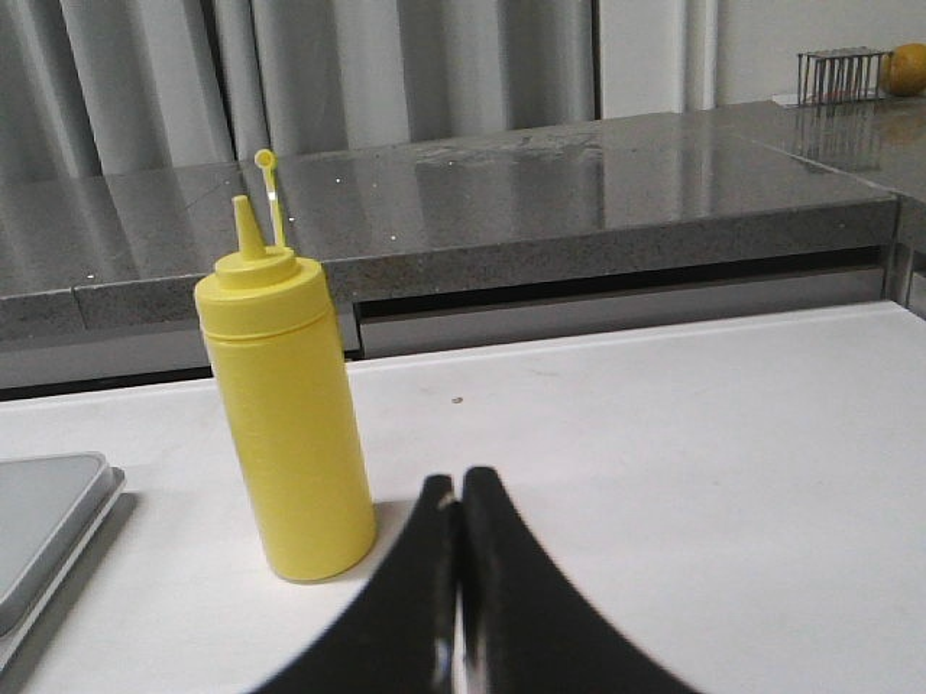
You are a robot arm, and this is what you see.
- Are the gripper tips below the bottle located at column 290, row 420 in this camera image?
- Yes.
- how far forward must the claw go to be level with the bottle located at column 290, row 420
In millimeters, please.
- 202 mm.
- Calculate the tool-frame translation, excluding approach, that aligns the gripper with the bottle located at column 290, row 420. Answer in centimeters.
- Left 8.4 cm / down 8.7 cm.
